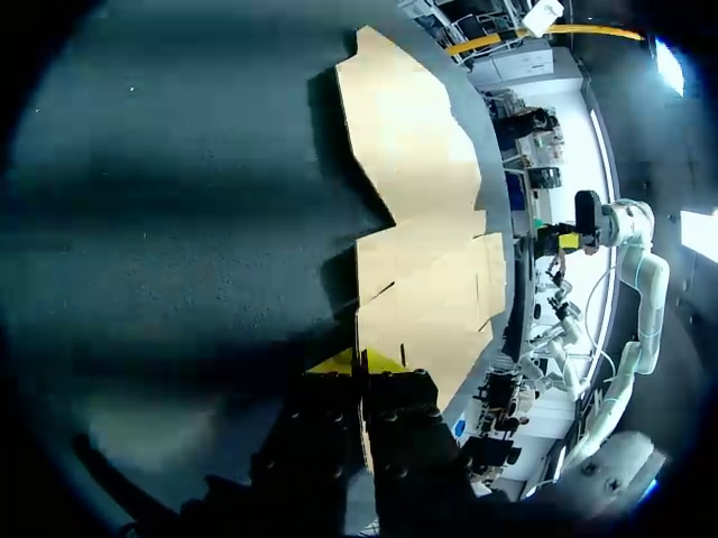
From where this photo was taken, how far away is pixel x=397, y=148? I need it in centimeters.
15.6 cm or so.

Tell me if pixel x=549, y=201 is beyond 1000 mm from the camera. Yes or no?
Yes

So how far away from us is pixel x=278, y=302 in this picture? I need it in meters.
It's roughly 0.099 m from the lens.

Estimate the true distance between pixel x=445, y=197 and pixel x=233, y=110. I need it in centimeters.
Best guess: 19.5 cm.

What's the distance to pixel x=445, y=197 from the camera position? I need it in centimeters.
About 21.5 cm.

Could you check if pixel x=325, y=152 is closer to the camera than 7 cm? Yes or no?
No

